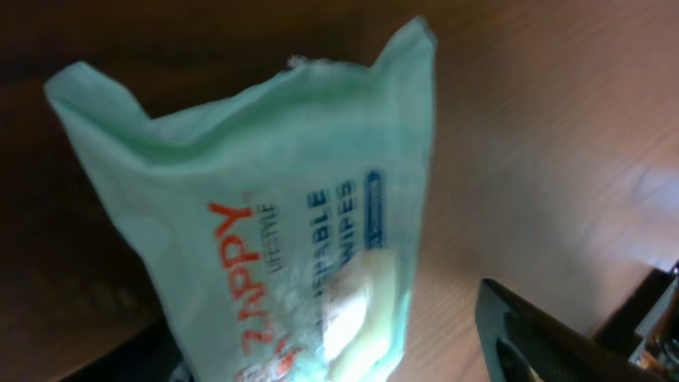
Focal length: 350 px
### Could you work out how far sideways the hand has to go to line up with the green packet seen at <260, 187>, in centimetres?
Left: 1.3 centimetres

